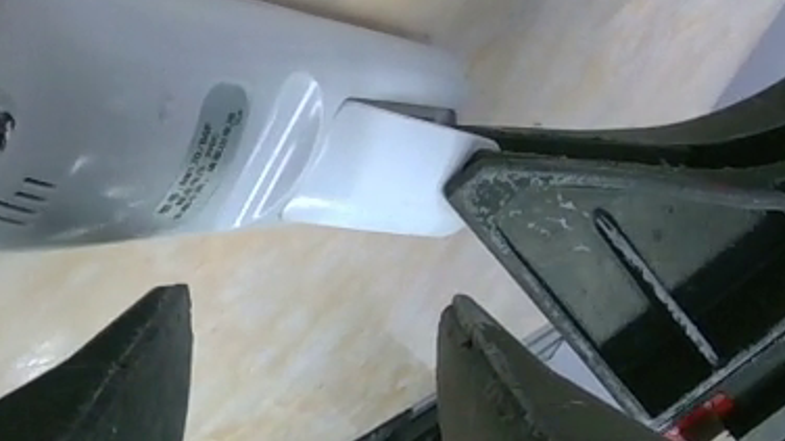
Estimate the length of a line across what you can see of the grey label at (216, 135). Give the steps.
Physical size ≈ 2.4 cm
Edge pixels: (179, 220), (238, 86)
Apparent size = √((238 − 179)² + (220 − 86)²) = 146 px
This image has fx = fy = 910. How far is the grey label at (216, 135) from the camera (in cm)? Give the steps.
Depth = focal length × physical size ÷ apparent size = 910 × 2.4 ÷ 146 = 15.0 cm
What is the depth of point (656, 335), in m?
0.22
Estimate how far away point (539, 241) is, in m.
0.21
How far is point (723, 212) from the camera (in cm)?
21.0
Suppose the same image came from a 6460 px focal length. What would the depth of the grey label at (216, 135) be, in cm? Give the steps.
Depth = focal length × physical size ÷ apparent size = 6460 × 2.4 ÷ 146 = 106.2 cm
